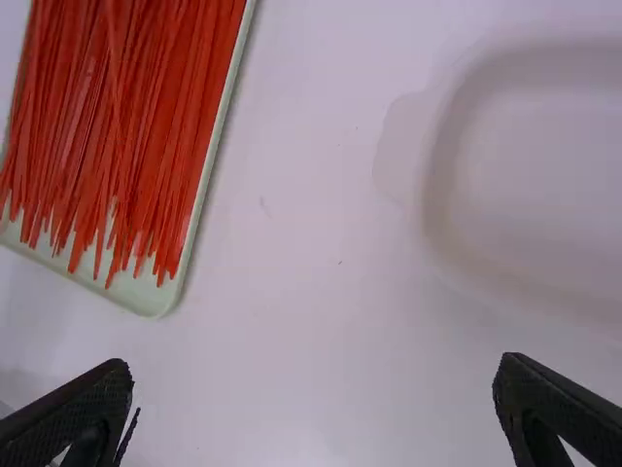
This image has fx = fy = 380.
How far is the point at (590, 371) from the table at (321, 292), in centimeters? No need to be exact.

16

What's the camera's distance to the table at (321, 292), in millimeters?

272

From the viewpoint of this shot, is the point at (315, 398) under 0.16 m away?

Nope

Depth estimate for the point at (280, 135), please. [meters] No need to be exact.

0.29

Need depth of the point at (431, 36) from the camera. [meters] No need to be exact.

0.25

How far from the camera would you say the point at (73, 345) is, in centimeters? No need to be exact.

37

